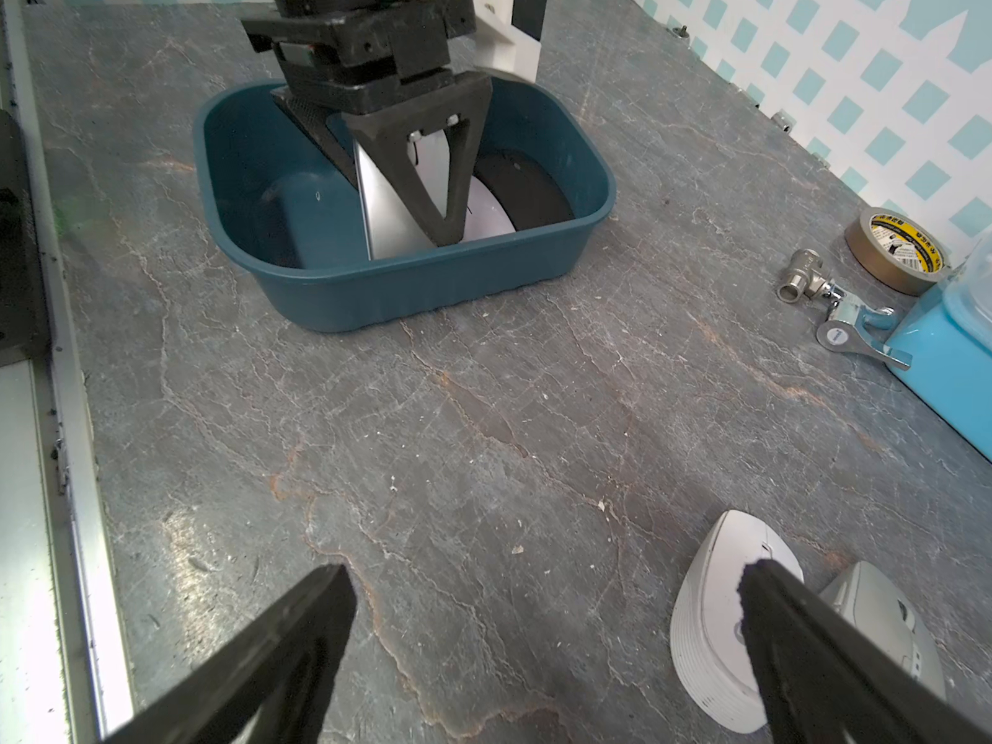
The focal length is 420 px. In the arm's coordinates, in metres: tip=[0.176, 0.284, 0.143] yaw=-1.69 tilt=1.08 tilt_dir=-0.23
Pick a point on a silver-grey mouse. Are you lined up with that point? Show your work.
Silver-grey mouse: at (382, 206)
Going straight down, the gripper lands at: (489, 635)
Offset right in the picture ~ -0.080 m
Offset up in the picture ~ 0.170 m
Picture right, in the arm's axes = (cos(yaw), sin(yaw)) = (cos(-1.69), sin(-1.69)) = (-0.119, -0.993)
Picture up, in the arm's axes = (-sin(yaw), cos(yaw)) = (0.993, -0.119)
Move = offset right * picture right + offset up * picture up = -0.080 * (-0.119, -0.993) + 0.170 * (0.993, -0.119) = (0.178, 0.059) m
New position = tip + move = (0.176, 0.284) + (0.178, 0.059) = (0.354, 0.343) m
Length of the move = sqrt(0.178**2 + 0.059**2) = 0.188 m
Lined up (within 0.02 m)? 0.188 >= 0.02, so no
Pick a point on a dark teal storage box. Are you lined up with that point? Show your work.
Dark teal storage box: at (423, 290)
Going straight down, the gripper lands at: (489, 635)
Offset right in the picture ~ -0.059 m
Offset up in the picture ~ 0.165 m
Picture right, in the arm's axes = (cos(yaw), sin(yaw)) = (cos(-1.69), sin(-1.69)) = (-0.119, -0.993)
Picture up, in the arm's axes = (-sin(yaw), cos(yaw)) = (0.993, -0.119)
Move = offset right * picture right + offset up * picture up = -0.059 * (-0.119, -0.993) + 0.165 * (0.993, -0.119) = (0.171, 0.039) m
New position = tip + move = (0.176, 0.284) + (0.171, 0.039) = (0.347, 0.323) m
Length of the move = sqrt(0.171**2 + 0.039**2) = 0.175 m
Lined up (within 0.02 m)? 0.175 >= 0.02, so no
